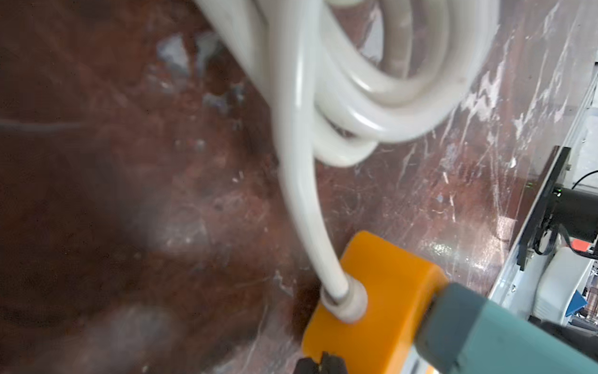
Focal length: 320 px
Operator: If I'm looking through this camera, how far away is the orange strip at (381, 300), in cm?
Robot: 10.3 centimetres
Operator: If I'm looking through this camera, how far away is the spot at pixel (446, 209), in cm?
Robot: 19.4 centimetres
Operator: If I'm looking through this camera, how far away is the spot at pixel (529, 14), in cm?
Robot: 21.4 centimetres
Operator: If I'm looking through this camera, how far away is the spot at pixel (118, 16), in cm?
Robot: 5.9 centimetres
